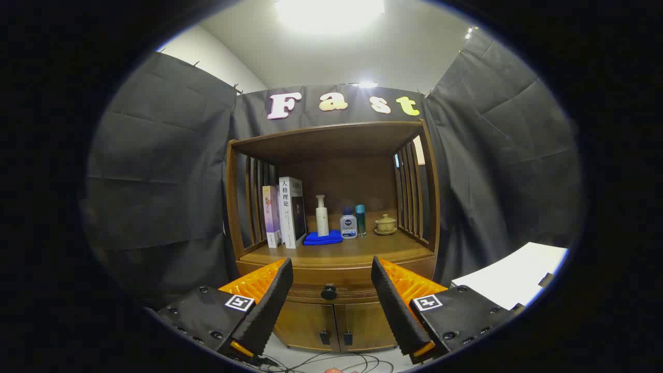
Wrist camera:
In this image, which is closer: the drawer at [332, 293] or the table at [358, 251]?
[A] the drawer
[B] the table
[A] the drawer
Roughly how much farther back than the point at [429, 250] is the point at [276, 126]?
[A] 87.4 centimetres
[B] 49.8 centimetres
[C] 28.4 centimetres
[A] 87.4 centimetres
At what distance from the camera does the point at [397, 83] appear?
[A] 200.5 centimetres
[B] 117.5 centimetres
[A] 200.5 centimetres
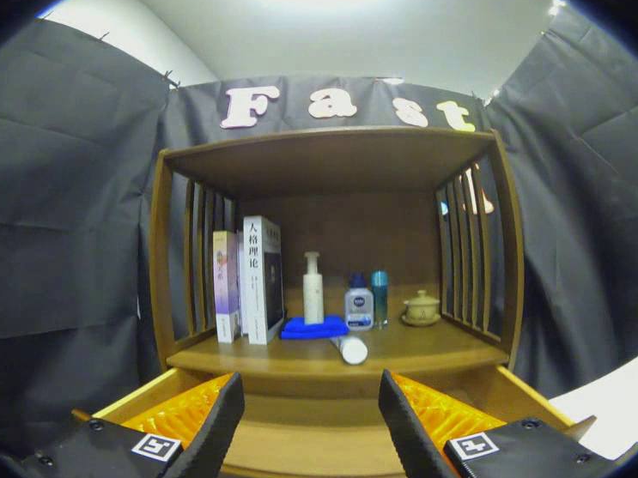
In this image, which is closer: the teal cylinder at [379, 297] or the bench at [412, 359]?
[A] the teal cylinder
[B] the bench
[B] the bench
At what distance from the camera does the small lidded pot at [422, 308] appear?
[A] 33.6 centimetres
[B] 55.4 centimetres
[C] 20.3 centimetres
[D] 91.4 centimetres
[B] 55.4 centimetres
